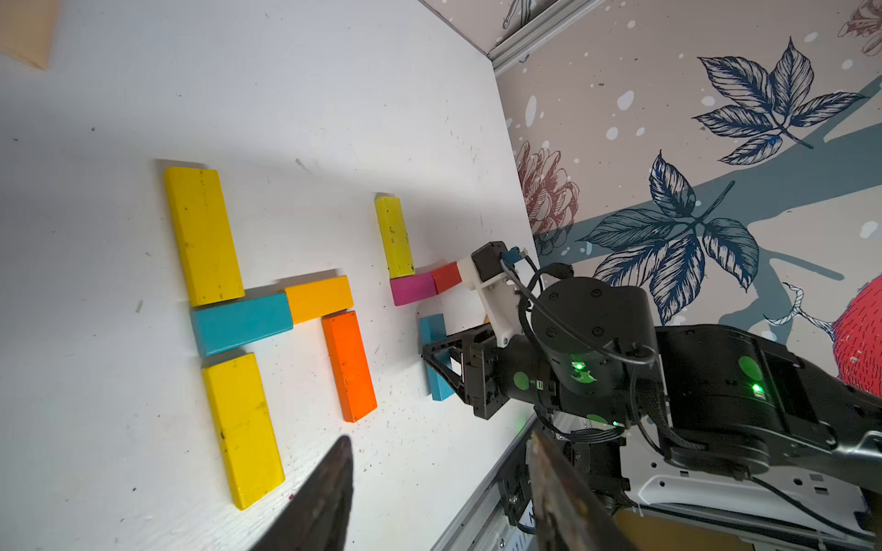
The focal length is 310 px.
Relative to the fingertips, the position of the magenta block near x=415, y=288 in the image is higher.
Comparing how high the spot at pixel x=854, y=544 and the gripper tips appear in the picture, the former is lower.
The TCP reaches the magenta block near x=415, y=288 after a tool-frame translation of 2.8 cm left, 9.3 cm down and 25.3 cm forward.
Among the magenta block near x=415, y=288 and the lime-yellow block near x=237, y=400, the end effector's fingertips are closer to the lime-yellow block.
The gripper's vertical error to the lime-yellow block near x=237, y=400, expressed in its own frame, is 8.1 cm down.
